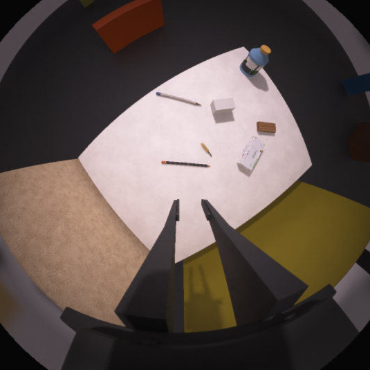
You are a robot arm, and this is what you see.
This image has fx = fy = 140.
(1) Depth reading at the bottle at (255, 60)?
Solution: Estimated at 10.6 in.
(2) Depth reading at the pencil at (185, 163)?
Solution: Estimated at 16.6 in.
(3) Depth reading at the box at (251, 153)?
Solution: Estimated at 15.5 in.
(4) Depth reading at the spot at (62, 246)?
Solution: Estimated at 8.7 in.
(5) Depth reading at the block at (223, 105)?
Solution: Estimated at 13.6 in.
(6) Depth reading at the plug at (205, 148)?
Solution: Estimated at 16.2 in.
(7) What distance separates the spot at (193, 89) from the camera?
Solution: Roughly 14.8 in.
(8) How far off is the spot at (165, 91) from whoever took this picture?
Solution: It's roughly 14.8 in from the lens.
